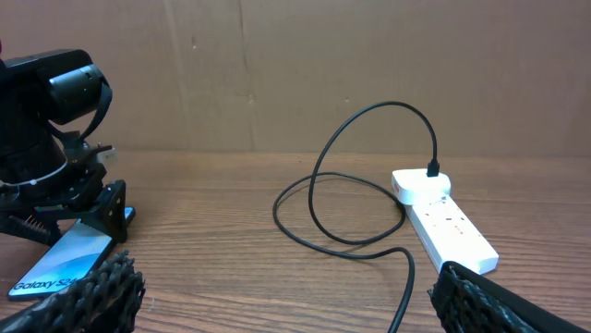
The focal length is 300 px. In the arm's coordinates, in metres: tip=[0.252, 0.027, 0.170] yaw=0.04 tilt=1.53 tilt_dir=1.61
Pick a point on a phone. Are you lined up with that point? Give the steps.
Phone: at (80, 250)
Going straight down, the gripper lands: below the picture
Gap right in the picture ~ -0.273 m
Gap up in the picture ~ 0.213 m
Picture right, in the arm's axes = (cos(yaw), sin(yaw)) = (cos(0.04), sin(0.04)) = (0.999, 0.040)
Picture up, in the arm's axes = (-sin(yaw), cos(yaw)) = (-0.040, 0.999)
Move = gap right * picture right + gap up * picture up = -0.273 * (0.999, 0.040) + 0.213 * (-0.040, 0.999) = (-0.281, 0.202) m
Target = tip + move = (0.252, 0.027) + (-0.281, 0.202) = (-0.029, 0.229) m
Length of the move = sqrt((-0.281)**2 + 0.202**2) = 0.346 m
Lined up (within 0.02 m)? 0.346 >= 0.02, so no
